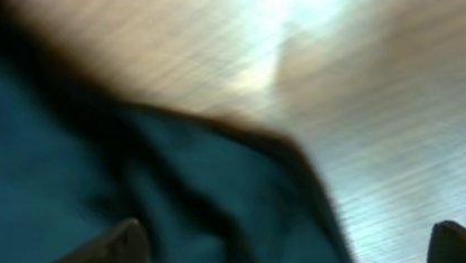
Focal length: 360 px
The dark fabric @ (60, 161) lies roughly 6.5 in from the fingertips.
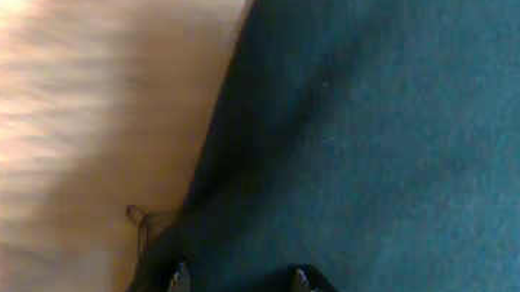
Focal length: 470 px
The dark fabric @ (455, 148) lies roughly 2.2 in from the fingertips.
